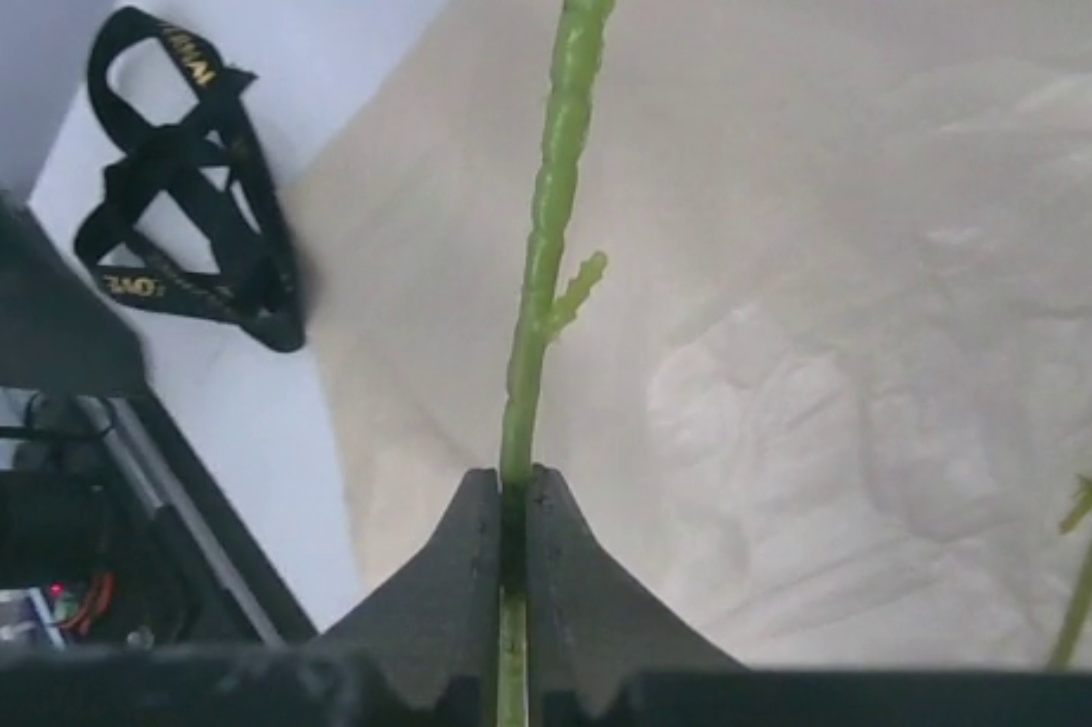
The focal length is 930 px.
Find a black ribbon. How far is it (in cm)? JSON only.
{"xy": [252, 292], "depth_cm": 44.3}
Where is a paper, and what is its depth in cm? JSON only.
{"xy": [898, 181], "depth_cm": 28.0}
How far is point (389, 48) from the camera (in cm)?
42.8
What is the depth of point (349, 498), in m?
0.406
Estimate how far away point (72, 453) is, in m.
0.525
